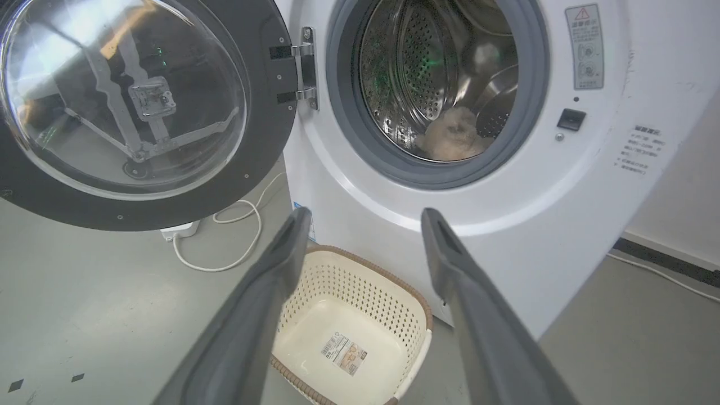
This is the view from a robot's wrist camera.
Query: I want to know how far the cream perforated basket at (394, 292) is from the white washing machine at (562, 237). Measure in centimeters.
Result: About 30.2 centimeters apart.
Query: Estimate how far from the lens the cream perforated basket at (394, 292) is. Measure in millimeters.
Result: Looks like 537 millimeters.
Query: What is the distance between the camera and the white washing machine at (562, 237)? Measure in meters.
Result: Its depth is about 0.346 meters.
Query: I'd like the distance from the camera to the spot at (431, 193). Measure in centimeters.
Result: About 46.7 centimeters.
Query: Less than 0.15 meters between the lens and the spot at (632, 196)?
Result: No.
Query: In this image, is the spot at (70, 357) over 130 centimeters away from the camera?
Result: No.
